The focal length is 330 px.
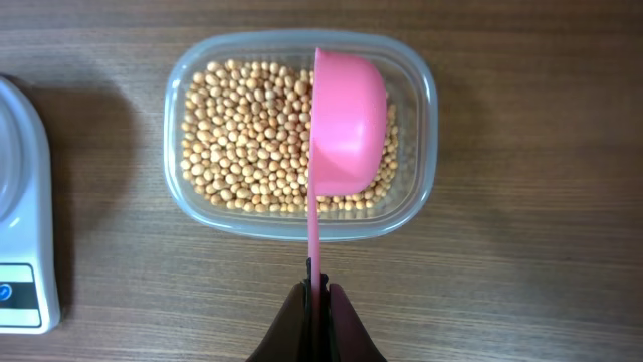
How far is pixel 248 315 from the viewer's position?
26.6cm

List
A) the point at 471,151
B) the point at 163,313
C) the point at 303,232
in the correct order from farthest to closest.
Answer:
the point at 163,313 → the point at 471,151 → the point at 303,232

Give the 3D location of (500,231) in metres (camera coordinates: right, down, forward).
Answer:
(0.141, 0.040, 0.251)

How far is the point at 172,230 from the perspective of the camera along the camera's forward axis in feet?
0.89

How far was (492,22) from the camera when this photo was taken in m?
0.25

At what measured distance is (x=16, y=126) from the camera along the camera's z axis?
0.813 feet

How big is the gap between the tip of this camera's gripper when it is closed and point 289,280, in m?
0.18

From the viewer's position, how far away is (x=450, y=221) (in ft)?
0.83

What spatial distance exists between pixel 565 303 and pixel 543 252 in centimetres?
4.2

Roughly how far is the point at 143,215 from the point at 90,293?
82 millimetres

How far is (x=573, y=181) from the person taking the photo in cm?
24.6

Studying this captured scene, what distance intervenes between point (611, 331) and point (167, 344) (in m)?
0.35

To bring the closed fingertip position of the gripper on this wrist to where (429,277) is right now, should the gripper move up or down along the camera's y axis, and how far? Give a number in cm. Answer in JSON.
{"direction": "down", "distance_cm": 4.1}

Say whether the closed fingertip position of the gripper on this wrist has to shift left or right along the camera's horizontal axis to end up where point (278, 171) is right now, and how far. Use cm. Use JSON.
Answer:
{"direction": "left", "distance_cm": 2.5}

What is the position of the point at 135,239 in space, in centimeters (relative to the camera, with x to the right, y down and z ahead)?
(-15.4, 5.0, 27.2)

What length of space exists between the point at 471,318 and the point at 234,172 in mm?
212

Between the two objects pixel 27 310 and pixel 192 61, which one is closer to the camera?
pixel 192 61

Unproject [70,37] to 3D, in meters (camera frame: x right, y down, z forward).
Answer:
(-0.210, -0.121, 0.273)

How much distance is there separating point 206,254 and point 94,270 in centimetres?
10.0

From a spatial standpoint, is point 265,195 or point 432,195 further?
point 432,195

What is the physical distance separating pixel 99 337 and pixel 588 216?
1.340 ft

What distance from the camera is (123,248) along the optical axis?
0.27m

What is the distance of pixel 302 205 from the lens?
0.21 metres

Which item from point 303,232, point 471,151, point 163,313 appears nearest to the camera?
point 303,232

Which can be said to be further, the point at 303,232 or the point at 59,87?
the point at 59,87

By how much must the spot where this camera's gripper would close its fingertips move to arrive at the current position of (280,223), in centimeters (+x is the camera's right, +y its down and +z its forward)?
(-2.1, -1.0, 9.4)

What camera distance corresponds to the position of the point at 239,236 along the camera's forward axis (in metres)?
0.27
